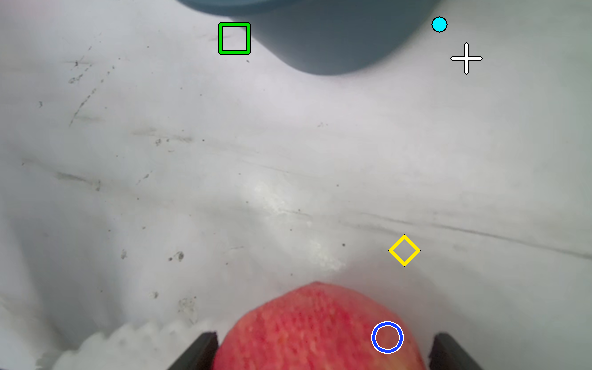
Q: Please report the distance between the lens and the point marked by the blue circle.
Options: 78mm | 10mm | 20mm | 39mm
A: 78mm
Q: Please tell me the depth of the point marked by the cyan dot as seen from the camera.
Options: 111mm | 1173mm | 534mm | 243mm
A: 111mm
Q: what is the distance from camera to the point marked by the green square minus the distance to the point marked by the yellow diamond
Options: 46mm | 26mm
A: 46mm
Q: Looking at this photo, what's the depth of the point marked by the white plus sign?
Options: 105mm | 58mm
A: 105mm
